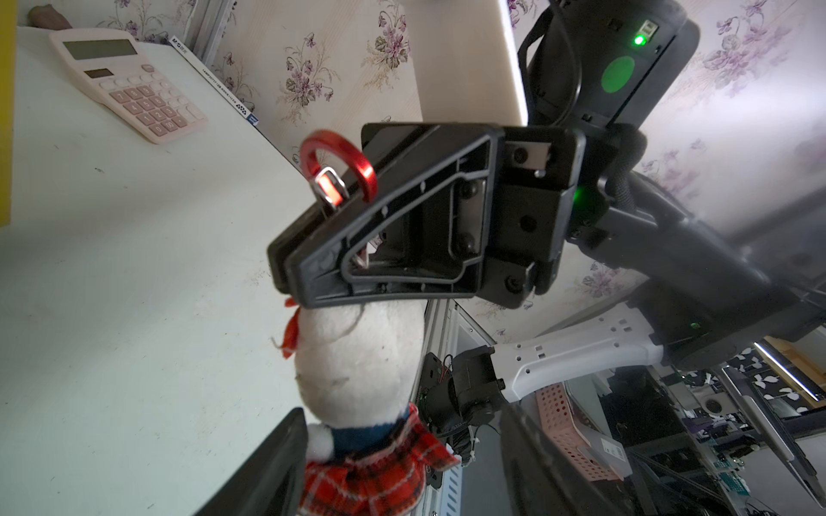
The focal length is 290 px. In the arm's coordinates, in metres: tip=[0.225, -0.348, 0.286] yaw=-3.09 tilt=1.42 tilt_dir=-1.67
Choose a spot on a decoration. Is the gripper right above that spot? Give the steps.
Decoration: at (357, 361)
Going straight down, the gripper lands at: (387, 428)
Error right in the picture ≈ -0.024 m
Error up in the picture ≈ 0.008 m
Picture right, in the arm's axes = (cos(yaw), sin(yaw)) = (cos(-3.09), sin(-3.09)) = (-0.999, -0.052)
Picture up, in the arm's axes = (-sin(yaw), cos(yaw)) = (0.052, -0.999)
Move = error right * picture right + error up * picture up = -0.024 * (-0.999, -0.052) + 0.008 * (0.052, -0.999) = (0.024, -0.007) m
New position = tip + move = (0.225, -0.348) + (0.024, -0.007) = (0.249, -0.355) m
Distance to move = sqrt(0.024^2 + (-0.007)^2) = 0.025 m
Lined up (within 0.02 m)? 0.025 >= 0.02, so no
